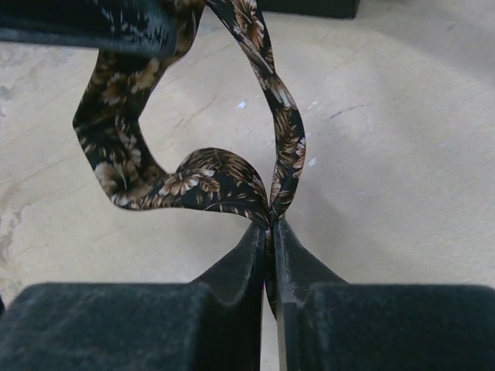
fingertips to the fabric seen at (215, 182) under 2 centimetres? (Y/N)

N

